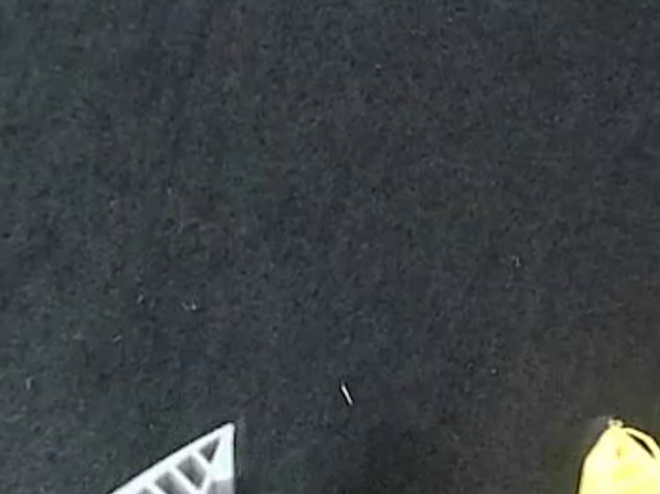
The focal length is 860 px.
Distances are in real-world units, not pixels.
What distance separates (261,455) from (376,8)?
103 millimetres

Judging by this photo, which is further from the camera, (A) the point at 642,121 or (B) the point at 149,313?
(A) the point at 642,121

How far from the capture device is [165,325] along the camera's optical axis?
0.169 meters

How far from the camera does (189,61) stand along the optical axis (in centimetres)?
19.1

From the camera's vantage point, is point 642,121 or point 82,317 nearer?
point 82,317

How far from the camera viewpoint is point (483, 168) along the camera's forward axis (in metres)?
0.187

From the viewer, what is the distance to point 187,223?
177mm

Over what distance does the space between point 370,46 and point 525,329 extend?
71mm

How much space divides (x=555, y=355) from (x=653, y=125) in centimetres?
5.8

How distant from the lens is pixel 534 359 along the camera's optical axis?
0.568 feet

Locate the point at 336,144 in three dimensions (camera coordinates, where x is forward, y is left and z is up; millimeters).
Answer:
(186, -1, 22)

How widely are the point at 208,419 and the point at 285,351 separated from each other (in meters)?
0.020

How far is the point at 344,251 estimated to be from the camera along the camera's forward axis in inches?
7.00

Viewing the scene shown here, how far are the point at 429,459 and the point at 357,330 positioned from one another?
1.13 inches

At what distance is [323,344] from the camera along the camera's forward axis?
17.1 centimetres

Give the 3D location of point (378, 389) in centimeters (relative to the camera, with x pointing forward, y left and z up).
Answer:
(16.8, -1.0, -2.8)

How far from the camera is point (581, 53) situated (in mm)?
198

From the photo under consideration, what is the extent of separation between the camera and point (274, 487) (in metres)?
0.160

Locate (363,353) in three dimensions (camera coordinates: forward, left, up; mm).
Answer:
(171, -7, -21)

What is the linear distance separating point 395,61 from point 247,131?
37 millimetres
